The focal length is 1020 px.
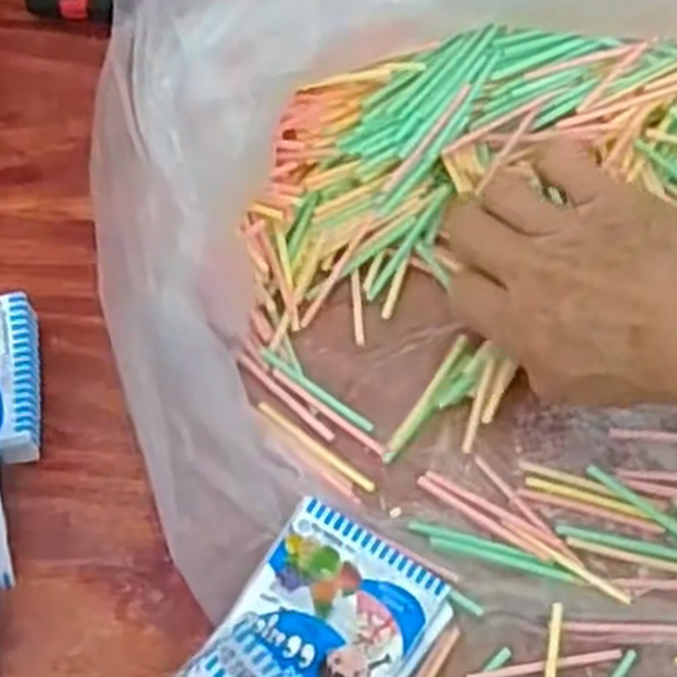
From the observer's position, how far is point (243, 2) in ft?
1.262

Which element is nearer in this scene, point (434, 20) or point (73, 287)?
point (434, 20)

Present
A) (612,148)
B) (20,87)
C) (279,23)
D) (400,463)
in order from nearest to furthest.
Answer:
1. (279,23)
2. (400,463)
3. (612,148)
4. (20,87)

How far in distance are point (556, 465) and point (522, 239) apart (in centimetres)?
10.0

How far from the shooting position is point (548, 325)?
1.272 feet

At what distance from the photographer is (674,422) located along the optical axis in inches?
17.38

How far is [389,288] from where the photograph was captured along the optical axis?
1.549ft

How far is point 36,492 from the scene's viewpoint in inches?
17.74

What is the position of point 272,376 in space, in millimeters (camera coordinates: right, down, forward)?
(-30, 17, 456)

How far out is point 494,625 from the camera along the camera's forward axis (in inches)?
15.87

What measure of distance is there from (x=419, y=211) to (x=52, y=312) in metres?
0.179

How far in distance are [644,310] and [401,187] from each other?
0.498ft

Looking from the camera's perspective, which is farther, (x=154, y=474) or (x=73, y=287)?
(x=73, y=287)

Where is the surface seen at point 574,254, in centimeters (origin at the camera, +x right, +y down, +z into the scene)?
(9.1, -3.2, 39.5)

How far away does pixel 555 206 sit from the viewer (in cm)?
41.2

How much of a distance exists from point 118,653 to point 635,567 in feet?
0.714

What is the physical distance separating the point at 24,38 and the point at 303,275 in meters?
0.206

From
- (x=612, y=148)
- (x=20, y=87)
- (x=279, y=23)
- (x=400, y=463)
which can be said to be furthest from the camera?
(x=20, y=87)

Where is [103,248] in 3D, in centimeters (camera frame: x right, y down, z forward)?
(-9.8, -3.7, 43.3)

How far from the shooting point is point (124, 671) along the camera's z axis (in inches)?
16.33

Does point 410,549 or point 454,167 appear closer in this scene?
point 410,549

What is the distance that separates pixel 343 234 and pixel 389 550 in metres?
0.154

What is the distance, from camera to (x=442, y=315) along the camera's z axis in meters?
0.465
